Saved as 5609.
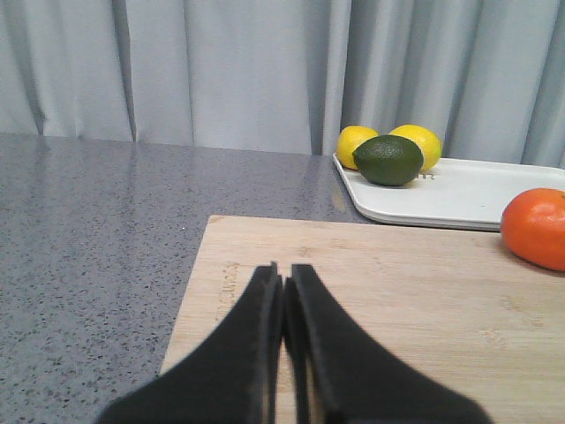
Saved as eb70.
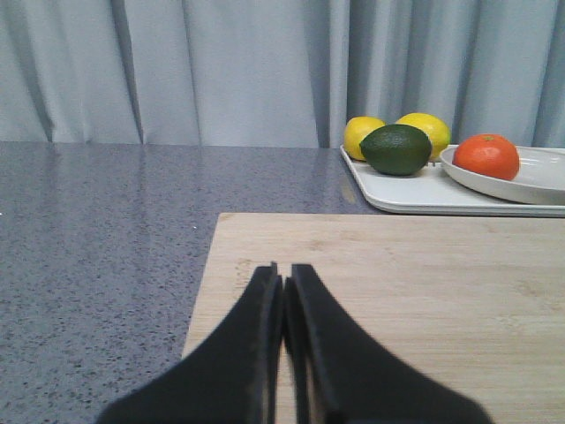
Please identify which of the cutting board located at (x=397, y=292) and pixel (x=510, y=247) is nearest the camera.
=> the cutting board located at (x=397, y=292)
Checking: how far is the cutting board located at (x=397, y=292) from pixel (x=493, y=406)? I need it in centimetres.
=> 8.9 cm
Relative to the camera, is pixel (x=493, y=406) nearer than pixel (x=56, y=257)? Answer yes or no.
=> yes
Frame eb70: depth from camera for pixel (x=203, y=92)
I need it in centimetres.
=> 67.2 cm
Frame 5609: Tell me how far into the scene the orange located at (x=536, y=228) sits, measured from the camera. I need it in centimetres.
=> 32.8 cm
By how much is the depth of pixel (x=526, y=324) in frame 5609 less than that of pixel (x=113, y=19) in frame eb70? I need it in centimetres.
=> 35.4 cm
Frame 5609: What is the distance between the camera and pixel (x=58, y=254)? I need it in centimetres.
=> 33.5 cm
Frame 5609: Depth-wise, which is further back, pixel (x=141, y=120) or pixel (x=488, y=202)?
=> pixel (x=141, y=120)
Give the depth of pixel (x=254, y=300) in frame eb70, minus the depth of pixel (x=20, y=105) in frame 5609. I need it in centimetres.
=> -55.8 cm
